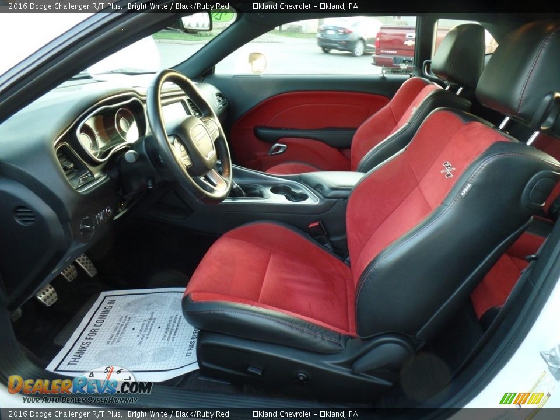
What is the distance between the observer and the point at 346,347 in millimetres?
1154

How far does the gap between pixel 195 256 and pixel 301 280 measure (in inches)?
27.9

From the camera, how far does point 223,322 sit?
1.14 metres

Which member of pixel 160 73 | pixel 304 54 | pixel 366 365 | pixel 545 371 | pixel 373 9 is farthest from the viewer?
pixel 304 54

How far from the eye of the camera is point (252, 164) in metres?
2.97

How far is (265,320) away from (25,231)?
0.68 m

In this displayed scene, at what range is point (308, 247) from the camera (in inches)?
62.8

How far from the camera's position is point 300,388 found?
121 cm

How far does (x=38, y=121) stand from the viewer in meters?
1.21

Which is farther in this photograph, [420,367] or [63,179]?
[420,367]

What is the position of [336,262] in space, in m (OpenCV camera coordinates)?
(0.21, 0.19, 1.57)

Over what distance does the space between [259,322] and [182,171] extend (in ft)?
1.65

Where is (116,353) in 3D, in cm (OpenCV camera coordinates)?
(-54, 48, 144)

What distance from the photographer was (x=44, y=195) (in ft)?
3.71

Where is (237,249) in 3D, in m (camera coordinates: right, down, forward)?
(-0.15, 0.14, 1.49)

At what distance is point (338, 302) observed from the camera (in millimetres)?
1354

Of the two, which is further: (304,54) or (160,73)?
(304,54)

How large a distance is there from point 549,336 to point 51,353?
1.47m

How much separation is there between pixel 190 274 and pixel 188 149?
28.1 inches

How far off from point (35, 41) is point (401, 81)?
8.33 feet

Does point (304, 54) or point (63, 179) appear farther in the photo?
point (304, 54)

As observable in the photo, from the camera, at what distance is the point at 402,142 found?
79.2 inches

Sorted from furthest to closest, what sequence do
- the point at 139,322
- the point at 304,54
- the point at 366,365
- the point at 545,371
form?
the point at 304,54 > the point at 139,322 > the point at 366,365 > the point at 545,371
